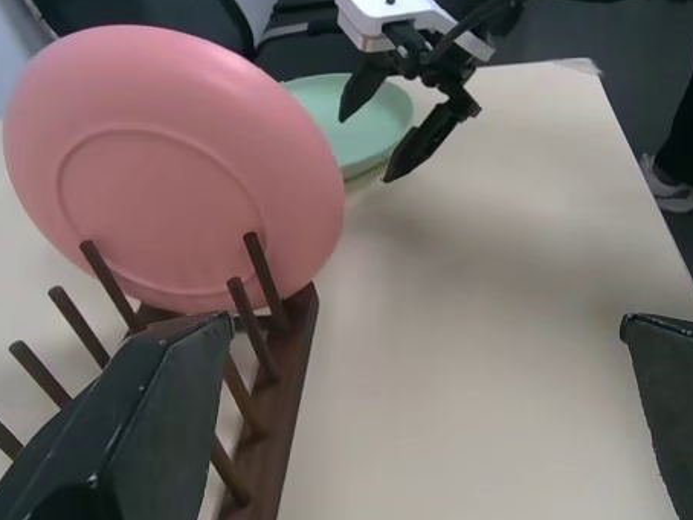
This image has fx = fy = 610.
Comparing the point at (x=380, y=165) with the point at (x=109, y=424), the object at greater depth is the point at (x=380, y=165).
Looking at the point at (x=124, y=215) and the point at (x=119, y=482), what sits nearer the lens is the point at (x=119, y=482).
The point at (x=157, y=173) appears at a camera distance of 292 millimetres.
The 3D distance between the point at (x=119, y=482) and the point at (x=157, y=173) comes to 247 millimetres.
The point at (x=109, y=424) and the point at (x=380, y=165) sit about 449 millimetres from each other.
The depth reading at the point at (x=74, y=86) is 272 millimetres.
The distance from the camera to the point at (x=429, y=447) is 301 millimetres.
